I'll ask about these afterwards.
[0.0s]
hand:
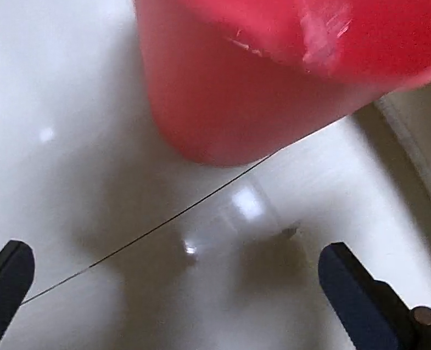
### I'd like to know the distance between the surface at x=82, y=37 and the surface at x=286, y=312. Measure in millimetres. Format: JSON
{"answer_mm": 359}

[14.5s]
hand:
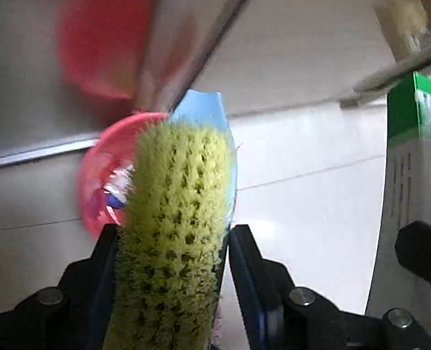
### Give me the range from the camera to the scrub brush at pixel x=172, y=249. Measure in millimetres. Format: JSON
{"answer_mm": 95}

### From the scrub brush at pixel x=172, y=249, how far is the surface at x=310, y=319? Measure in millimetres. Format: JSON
{"answer_mm": 44}

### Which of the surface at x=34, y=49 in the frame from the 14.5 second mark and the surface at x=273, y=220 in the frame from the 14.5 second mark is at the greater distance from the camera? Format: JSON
{"answer": "surface at x=273, y=220 in the frame from the 14.5 second mark"}

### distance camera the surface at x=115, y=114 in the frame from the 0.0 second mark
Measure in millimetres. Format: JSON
{"answer_mm": 313}

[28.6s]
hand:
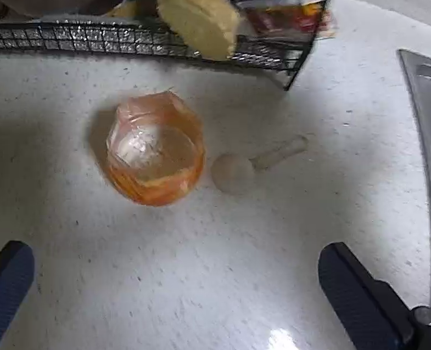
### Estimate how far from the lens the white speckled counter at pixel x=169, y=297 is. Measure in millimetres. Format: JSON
{"answer_mm": 220}

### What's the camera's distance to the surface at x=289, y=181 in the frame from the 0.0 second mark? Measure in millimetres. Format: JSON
{"answer_mm": 335}

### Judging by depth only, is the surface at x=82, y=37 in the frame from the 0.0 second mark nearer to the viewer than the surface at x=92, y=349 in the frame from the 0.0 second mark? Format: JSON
{"answer": false}

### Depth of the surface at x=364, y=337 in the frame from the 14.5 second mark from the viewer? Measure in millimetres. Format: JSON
{"answer_mm": 67}

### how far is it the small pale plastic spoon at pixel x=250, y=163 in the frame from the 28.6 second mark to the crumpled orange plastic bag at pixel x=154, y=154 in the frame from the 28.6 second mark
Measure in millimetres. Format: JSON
{"answer_mm": 74}

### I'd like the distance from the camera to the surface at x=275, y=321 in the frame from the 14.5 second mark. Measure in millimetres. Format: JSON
{"answer_mm": 72}

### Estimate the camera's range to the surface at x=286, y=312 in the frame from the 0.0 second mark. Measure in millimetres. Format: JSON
{"answer_mm": 310}

